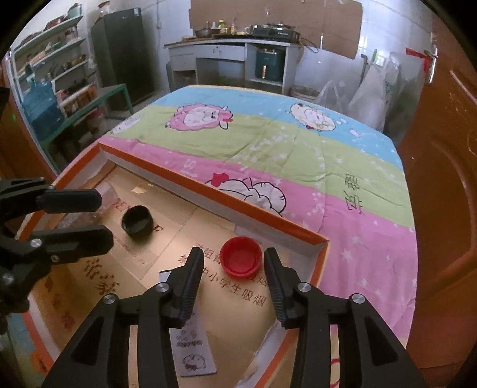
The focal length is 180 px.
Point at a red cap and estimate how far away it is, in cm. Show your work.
Pixel: (241, 261)
Opposite edges: (240, 236), (240, 280)
Span in pixels = 280 - 236 = 44 px
Actual span ≈ 3.2 cm
Depth = focal length · actual span / span in pixels = 180 · 3.2 / 44 = 13.1 cm
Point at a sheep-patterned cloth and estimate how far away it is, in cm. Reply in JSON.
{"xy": [268, 143], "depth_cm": 23.0}
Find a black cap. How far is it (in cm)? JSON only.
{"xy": [137, 222], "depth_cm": 14.8}
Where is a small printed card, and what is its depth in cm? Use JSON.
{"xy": [194, 355], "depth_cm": 8.4}
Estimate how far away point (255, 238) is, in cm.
14.6
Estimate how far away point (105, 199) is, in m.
0.162
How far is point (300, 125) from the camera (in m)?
0.265
